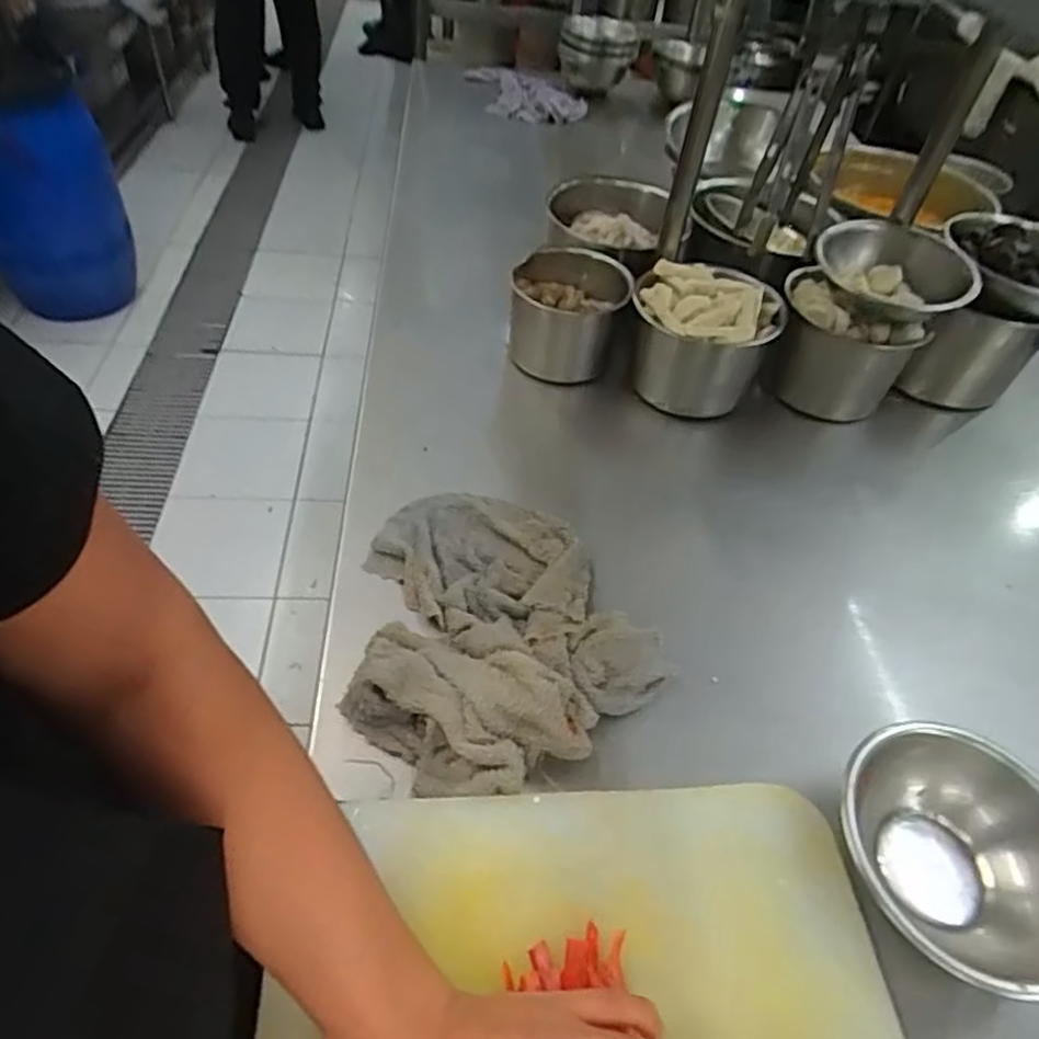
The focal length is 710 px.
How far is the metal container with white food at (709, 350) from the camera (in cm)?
77.9
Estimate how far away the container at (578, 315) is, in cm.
78.9
